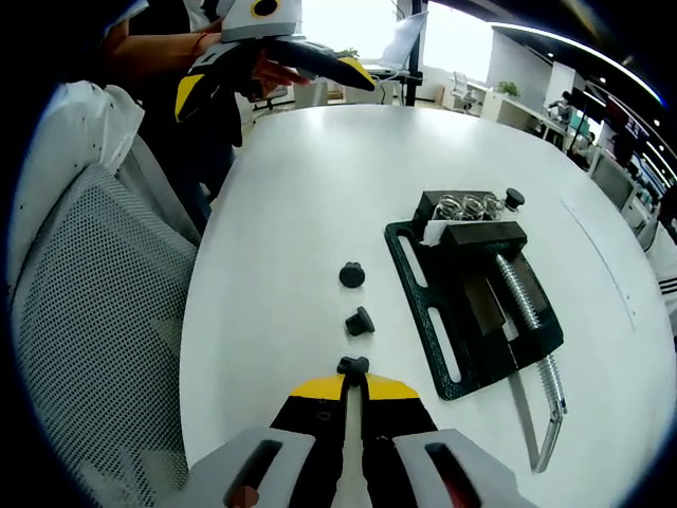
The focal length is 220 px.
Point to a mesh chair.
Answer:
[85,319]

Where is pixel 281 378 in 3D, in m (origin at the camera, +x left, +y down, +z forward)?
(0.043, 0.069, 0.126)

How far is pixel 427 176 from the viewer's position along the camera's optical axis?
0.26m

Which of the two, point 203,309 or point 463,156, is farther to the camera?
point 463,156

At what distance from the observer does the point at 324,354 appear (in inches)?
5.40

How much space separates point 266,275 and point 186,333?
84 mm

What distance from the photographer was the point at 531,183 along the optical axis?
0.29 meters

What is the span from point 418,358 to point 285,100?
4471 mm

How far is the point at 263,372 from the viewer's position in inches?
5.04

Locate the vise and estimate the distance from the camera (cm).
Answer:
[476,286], 13.6 cm

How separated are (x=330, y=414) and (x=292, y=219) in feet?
0.59

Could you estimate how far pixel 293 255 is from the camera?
0.604 ft

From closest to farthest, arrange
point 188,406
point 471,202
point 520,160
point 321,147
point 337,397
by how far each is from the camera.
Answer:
point 337,397
point 188,406
point 471,202
point 321,147
point 520,160

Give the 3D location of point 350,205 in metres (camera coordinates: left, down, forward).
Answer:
(-0.002, -0.064, 0.221)

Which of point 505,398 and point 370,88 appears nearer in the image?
point 505,398

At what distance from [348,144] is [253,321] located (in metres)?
0.30

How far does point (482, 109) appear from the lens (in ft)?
8.35

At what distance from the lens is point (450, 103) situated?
306.1 cm

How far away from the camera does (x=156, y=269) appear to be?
0.494 ft
